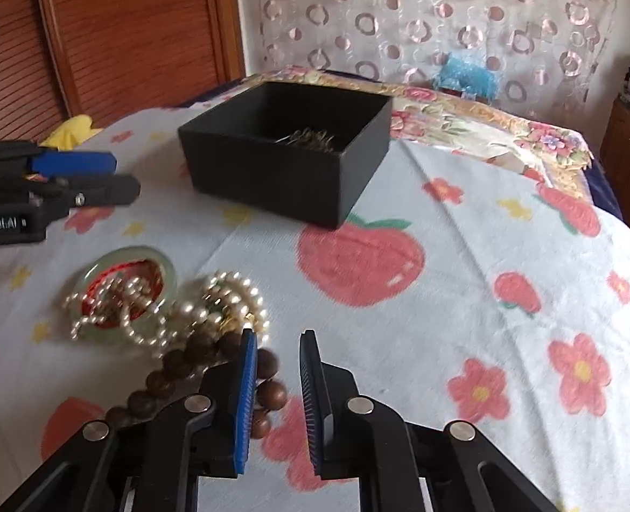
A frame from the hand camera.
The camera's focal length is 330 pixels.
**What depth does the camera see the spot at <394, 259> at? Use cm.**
19.7 centimetres.

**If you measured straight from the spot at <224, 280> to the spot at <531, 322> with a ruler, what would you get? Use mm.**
181 millimetres.

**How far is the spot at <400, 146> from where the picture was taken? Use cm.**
30.1 centimetres.

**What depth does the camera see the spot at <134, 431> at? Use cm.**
6.6 centimetres.

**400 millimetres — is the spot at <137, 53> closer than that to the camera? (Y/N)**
N.

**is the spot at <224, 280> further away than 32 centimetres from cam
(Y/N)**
N.

